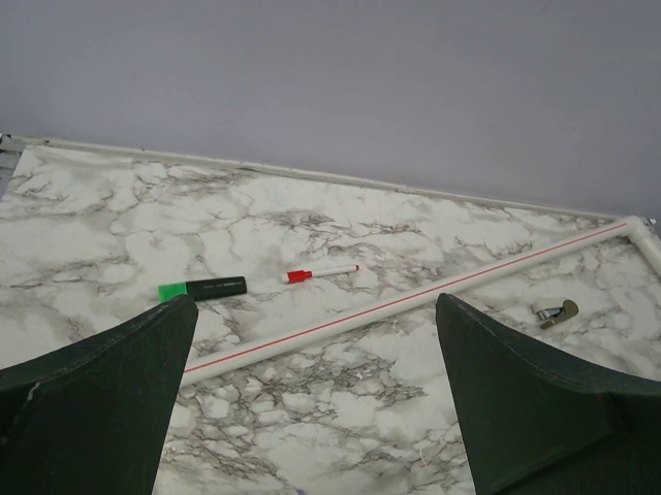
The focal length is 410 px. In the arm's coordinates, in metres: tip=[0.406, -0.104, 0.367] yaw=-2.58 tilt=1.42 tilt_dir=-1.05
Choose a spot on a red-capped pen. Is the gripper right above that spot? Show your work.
Red-capped pen: pixel (322, 272)
Spot straight below the gripper: (247, 430)
Offset right in the picture ≈ 0.082 m
Offset up in the picture ≈ 0.204 m
Picture right, in the arm's axes = (cos(yaw), sin(yaw)) = (cos(-2.58), sin(-2.58)) = (-0.846, -0.533)
Picture up, in the arm's axes = (-sin(yaw), cos(yaw)) = (0.533, -0.846)
Move = offset right * picture right + offset up * picture up = 0.082 * (-0.846, -0.533) + 0.204 * (0.533, -0.846) = (0.039, -0.216) m
New position = tip + move = (0.406, -0.104) + (0.039, -0.216) = (0.445, -0.320) m
Distance to move = sqrt(0.039^2 + (-0.216)^2) = 0.219 m
Lined up (within 0.02 m)? 0.219 >= 0.02, so no
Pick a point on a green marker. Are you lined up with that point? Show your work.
Green marker: pixel (201, 290)
Spot straight below the gripper: (247, 430)
Offset right in the picture ≈ -0.072 m
Offset up in the picture ≈ 0.156 m
Picture right, in the arm's axes = (cos(yaw), sin(yaw)) = (cos(-2.58), sin(-2.58)) = (-0.846, -0.533)
Picture up, in the arm's axes = (-sin(yaw), cos(yaw)) = (0.533, -0.846)
Move = offset right * picture right + offset up * picture up = -0.072 * (-0.846, -0.533) + 0.156 * (0.533, -0.846) = (0.144, -0.094) m
New position = tip + move = (0.406, -0.104) + (0.144, -0.094) = (0.550, -0.198) m
Distance to move = sqrt(0.144^2 + (-0.094)^2) = 0.172 m
Lined up (within 0.02 m)? 0.172 >= 0.02, so no
